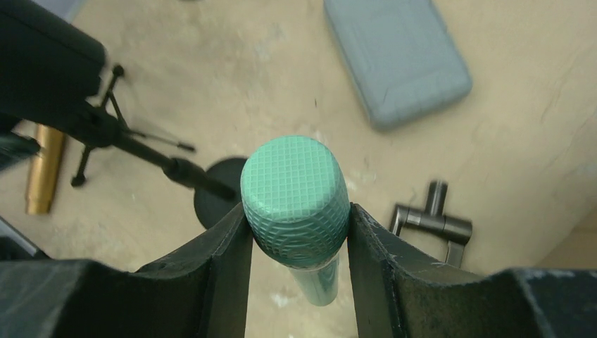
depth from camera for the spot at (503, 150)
14.2 inches
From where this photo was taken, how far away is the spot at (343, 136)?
15.7 inches
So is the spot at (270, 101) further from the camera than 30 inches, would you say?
no
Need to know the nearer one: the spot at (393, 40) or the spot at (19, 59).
the spot at (19, 59)
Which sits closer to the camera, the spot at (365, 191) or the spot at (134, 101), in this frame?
the spot at (365, 191)
